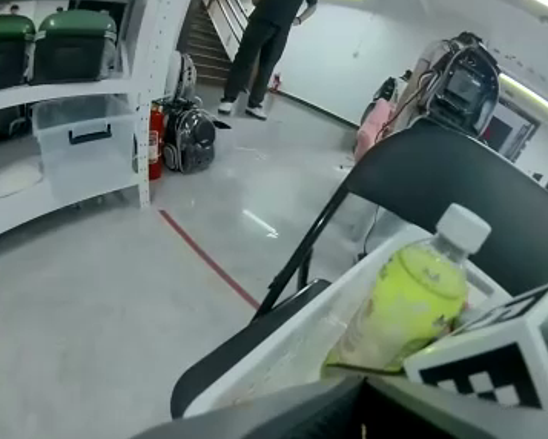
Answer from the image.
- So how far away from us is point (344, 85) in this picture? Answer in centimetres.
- Point (344, 85) sits about 398.4 centimetres away.
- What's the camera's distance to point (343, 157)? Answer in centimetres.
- The depth is 283.4 centimetres.
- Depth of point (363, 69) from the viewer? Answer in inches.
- About 144.4 inches from the camera.
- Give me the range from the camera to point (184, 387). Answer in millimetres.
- Depth: 274 millimetres.
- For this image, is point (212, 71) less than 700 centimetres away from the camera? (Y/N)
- Y
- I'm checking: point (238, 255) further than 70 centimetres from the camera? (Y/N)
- Y
